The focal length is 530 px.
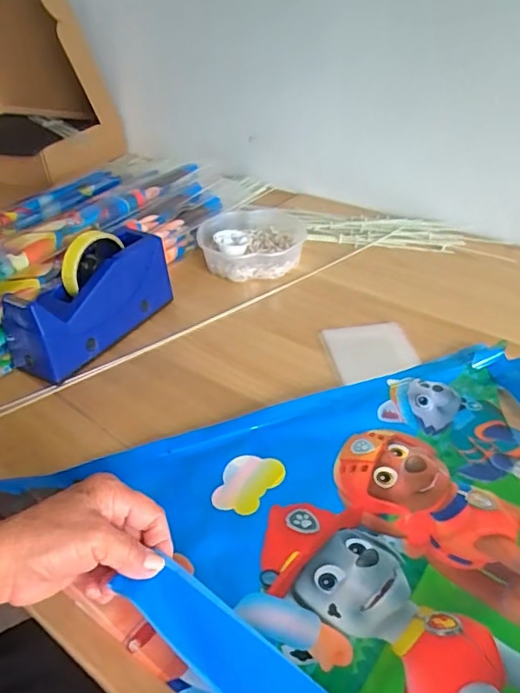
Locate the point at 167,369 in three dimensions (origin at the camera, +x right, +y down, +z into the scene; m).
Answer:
(-0.105, 0.026, 0.602)

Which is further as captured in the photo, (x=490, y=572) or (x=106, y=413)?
(x=106, y=413)

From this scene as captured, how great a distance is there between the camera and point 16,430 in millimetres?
526

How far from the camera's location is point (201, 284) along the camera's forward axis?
2.515 feet

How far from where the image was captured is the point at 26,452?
0.497m

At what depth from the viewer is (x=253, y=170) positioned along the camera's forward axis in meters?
1.316

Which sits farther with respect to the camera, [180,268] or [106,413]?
[180,268]

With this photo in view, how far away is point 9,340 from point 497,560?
1.735 feet

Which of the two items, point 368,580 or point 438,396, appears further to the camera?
point 438,396

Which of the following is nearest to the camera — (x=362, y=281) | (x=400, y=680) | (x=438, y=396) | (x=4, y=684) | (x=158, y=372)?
(x=400, y=680)

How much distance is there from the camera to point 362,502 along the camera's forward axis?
442 mm

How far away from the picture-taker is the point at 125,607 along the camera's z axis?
0.362 metres

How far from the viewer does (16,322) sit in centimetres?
54.7

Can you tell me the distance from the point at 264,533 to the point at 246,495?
1.49 inches

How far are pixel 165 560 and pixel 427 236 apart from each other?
641 millimetres

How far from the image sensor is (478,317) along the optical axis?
26.24 inches

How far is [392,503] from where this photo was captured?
17.32 inches

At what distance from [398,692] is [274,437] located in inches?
8.90

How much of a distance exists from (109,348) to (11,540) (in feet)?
1.081

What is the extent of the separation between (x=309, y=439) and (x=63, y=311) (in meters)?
0.295

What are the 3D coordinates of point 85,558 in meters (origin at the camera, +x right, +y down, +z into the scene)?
(-0.105, 0.128, 0.319)

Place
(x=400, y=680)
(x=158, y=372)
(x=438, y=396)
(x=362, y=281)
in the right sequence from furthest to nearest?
(x=362, y=281) → (x=158, y=372) → (x=438, y=396) → (x=400, y=680)

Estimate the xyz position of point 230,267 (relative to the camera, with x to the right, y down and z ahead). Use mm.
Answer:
(-40, -110, 737)
